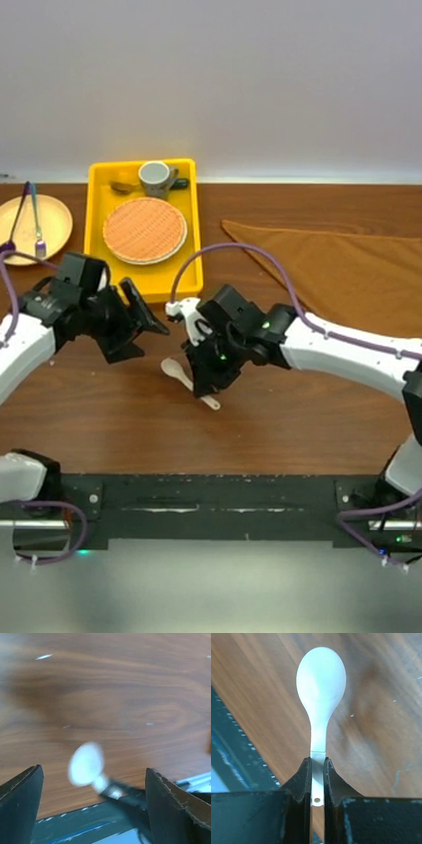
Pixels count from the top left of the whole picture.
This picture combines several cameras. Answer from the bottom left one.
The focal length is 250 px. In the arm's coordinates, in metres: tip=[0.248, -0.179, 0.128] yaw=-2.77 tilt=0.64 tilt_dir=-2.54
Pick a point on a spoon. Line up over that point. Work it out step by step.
Spoon: pixel (87, 764)
Going straight down, the gripper lands at: (17, 685)
Gap right in the image ≈ 0.013 m
Gap up in the image ≈ -0.032 m
Image right, in the arm's axes = (cos(yaw), sin(yaw)) = (cos(-2.77), sin(-2.77)) = (-0.932, -0.363)
Image up, in the arm's axes = (-sin(yaw), cos(yaw)) = (0.363, -0.932)
Move = gap right × image right + gap up × image up = 0.013 × (-0.932, -0.363) + (-0.032) × (0.363, -0.932) = (-0.024, 0.025) m
Goal = tip + move = (0.248, -0.179) + (-0.024, 0.025) = (0.224, -0.154) m
Distance to move = √((-0.024)² + 0.025²) = 0.035 m
Lined up already (within 0.02 m)? 0.035 ≥ 0.02, so no
